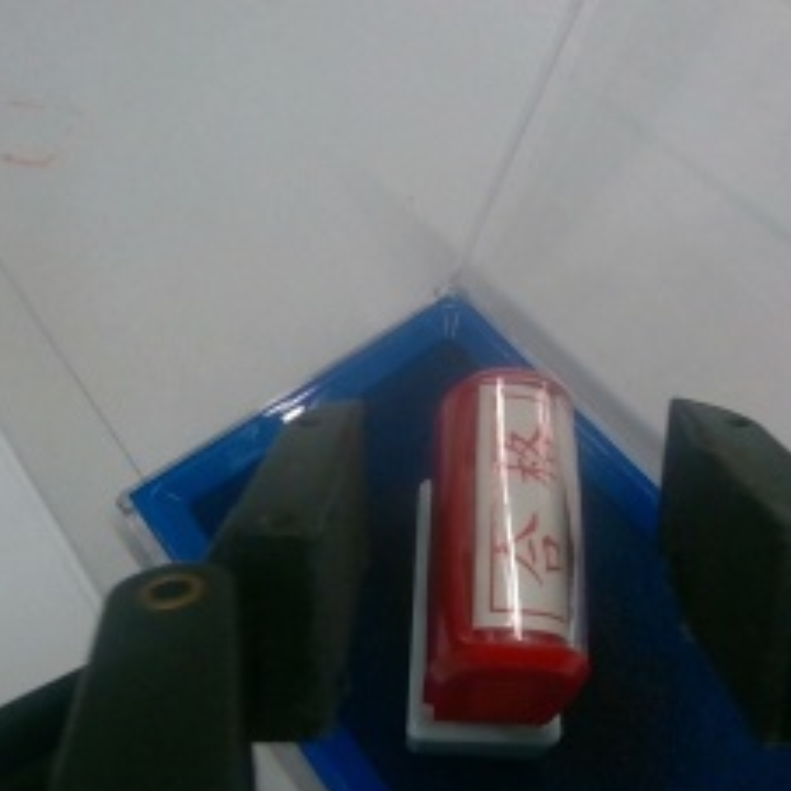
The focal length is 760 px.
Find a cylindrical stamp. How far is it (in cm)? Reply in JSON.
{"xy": [505, 617], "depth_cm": 9.7}
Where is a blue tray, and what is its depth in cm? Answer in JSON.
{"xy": [656, 771], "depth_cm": 12.6}
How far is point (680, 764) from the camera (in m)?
0.127
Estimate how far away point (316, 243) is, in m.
0.202
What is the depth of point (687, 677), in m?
0.134
